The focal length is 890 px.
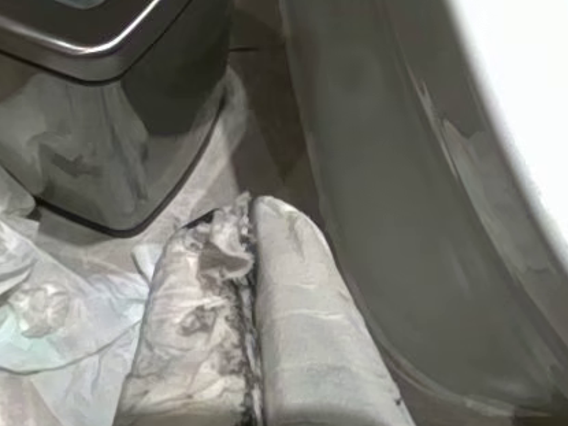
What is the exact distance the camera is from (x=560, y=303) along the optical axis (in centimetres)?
32.7

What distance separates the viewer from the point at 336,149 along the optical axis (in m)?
0.768

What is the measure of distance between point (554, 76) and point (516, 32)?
0.021m

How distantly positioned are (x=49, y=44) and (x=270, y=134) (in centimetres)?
34.9

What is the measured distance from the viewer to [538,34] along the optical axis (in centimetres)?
34.3

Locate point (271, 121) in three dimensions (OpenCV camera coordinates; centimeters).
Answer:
(-1.3, -7.8, 79.6)

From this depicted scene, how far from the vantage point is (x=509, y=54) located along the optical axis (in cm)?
33.9

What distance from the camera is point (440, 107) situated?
365mm

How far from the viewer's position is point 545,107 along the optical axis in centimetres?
33.3

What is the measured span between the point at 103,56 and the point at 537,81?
222 mm

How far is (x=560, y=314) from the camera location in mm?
330

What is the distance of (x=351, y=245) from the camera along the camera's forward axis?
2.485 feet

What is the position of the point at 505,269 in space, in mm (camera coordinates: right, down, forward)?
(82, 22, 356)

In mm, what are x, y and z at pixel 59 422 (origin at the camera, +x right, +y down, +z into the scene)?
(-177, 165, 689)

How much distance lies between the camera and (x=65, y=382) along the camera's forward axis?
70.0 cm
